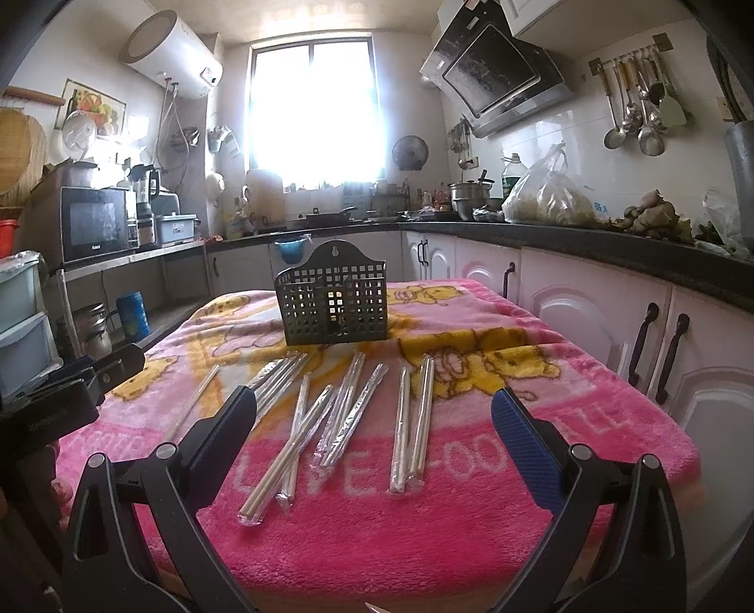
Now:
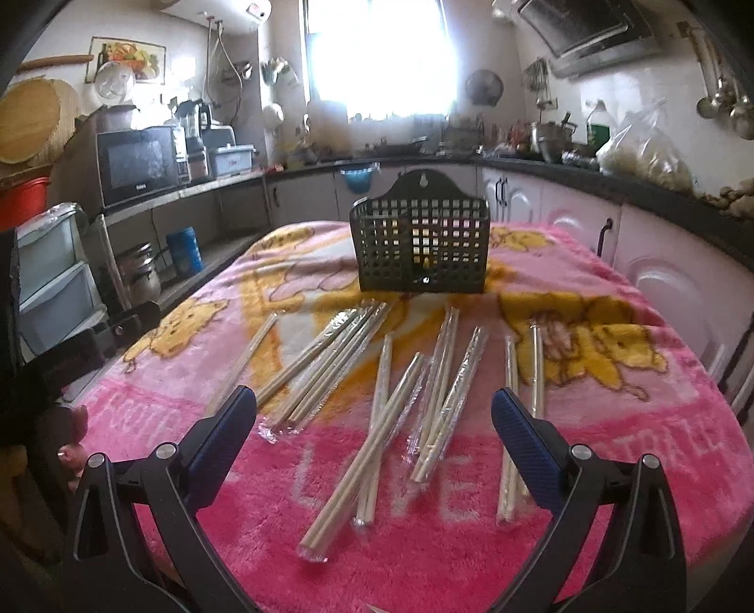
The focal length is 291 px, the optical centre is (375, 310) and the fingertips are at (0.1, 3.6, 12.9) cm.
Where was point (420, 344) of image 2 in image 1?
[331, 381]
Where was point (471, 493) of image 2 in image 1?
[369, 475]
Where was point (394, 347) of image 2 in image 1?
[311, 383]
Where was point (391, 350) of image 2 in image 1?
[308, 386]
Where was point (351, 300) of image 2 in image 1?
[279, 353]
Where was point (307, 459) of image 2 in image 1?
[244, 461]
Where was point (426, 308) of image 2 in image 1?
[338, 355]
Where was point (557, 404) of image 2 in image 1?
[443, 411]
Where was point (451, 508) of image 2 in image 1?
[353, 486]
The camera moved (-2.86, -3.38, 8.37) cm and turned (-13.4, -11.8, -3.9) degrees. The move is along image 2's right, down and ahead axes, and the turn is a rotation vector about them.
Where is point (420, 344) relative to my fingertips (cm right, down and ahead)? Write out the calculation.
Same point in image 1: (331, 381)
Lens distortion: small
Without the rotation = (331, 381) rotated by (13.4, 11.8, 3.9) degrees = (390, 310)
Disparity in y = 310 - 344 = -34 px
Pixels from centre = 310 - 310 = 0 px
Depth = (focal length · move down - pixels from centre · move ahead) / disparity = (291 · (-3.38) - 0 · 8.37) / (-34) = (-983.58 - 0) / (-34) = -983.58 / (-34) = 28.9 cm
Right of the camera ≈ 4.6 cm
Down from the camera ≈ 3.5 cm
Offset = (right, down, depth) - fingertips = (4.6, 3.5, 28.9) - (0.1, 3.6, 12.9) = (4.5, -0.1, 16.0) cm
Is that point where the fingertips would close? no
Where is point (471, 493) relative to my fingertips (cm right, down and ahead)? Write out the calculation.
Same point in image 1: (369, 475)
Lens distortion: too large to triangulate
Depth ≈ 15.5 cm
Right of the camera ≈ 6.3 cm
Down from the camera ≈ 12.0 cm
Offset = (right, down, depth) - fingertips = (6.3, 12.0, 15.5) - (0.1, 3.6, 12.9) = (6.2, 8.4, 2.6) cm
Is that point where the fingertips would close? no
